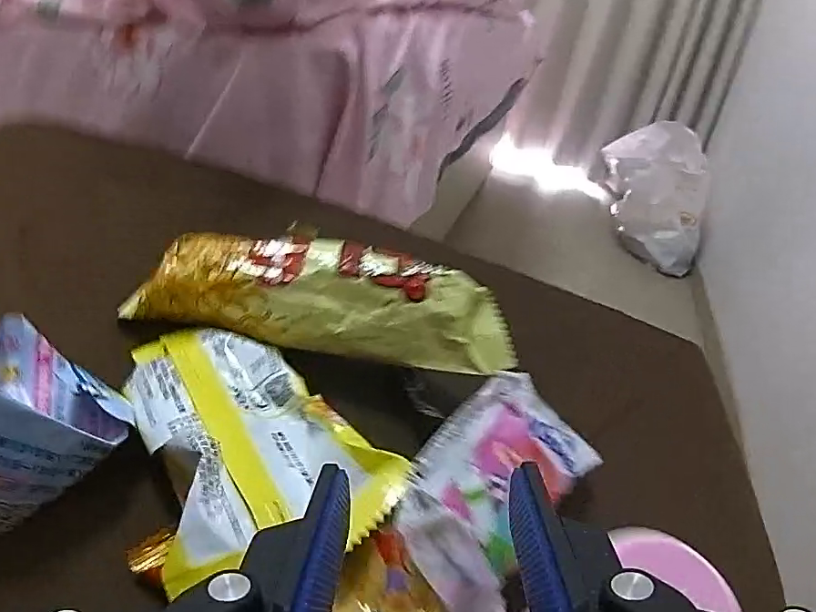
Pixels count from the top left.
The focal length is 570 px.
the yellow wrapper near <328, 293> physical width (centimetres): 4.4
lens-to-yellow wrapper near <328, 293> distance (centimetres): 20.9
